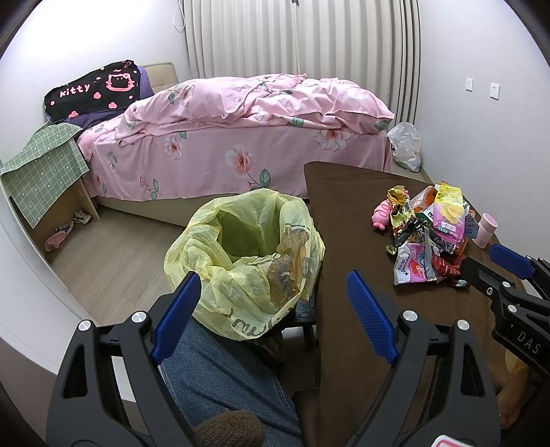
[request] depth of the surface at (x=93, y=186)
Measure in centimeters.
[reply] It's about 112.3 centimeters away.
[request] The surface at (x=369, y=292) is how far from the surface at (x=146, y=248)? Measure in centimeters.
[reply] The distance is about 118.4 centimeters.
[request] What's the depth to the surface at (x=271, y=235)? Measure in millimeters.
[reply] Maybe 414 millimeters.
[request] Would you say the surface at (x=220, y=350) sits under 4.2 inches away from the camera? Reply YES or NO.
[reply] NO
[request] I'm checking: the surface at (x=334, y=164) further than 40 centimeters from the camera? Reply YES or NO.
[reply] YES
